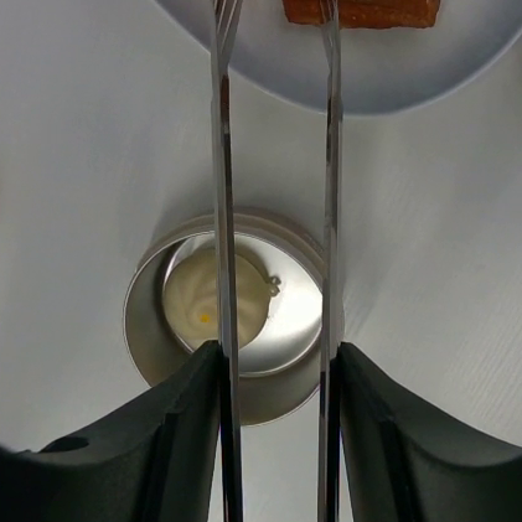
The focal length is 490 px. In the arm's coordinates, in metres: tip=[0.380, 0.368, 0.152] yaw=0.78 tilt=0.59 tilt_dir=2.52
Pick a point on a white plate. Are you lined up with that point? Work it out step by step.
White plate: pixel (396, 68)
Going straight down, the gripper lands at: (300, 276)
Error right in the image ≈ 0.043 m
Error up in the image ≈ 0.095 m
Image right, in the arm's axes = (cos(yaw), sin(yaw)) = (cos(0.78), sin(0.78)) = (0.711, 0.703)
Image up, in the arm's axes = (-sin(yaw), cos(yaw)) = (-0.703, 0.711)
Move = error right × image right + error up × image up = 0.043 × (0.711, 0.703) + 0.095 × (-0.703, 0.711) = (-0.036, 0.098) m
New position = tip + move = (0.380, 0.368) + (-0.036, 0.098) = (0.344, 0.466) m
Distance to move = √((-0.036)² + 0.098²) = 0.104 m
Lined up (within 0.02 m)? 0.104 ≥ 0.02, so no
